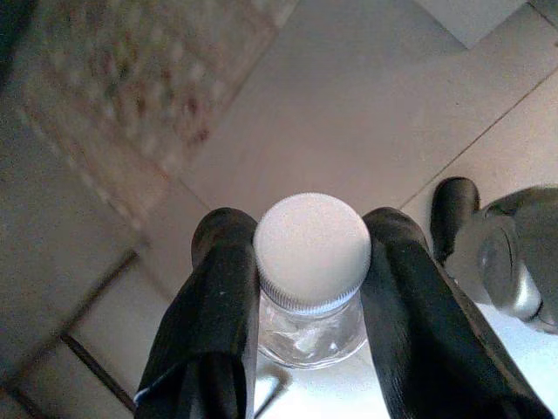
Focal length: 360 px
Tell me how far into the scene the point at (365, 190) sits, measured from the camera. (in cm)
61.2 cm, roughly.

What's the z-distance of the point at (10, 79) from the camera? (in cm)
79.1 cm or so.

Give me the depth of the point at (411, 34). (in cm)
Depth: 54.6 cm.

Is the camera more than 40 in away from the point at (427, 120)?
no

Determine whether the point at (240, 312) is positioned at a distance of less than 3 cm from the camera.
no

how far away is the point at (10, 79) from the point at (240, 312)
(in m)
My estimate is 0.995 m.

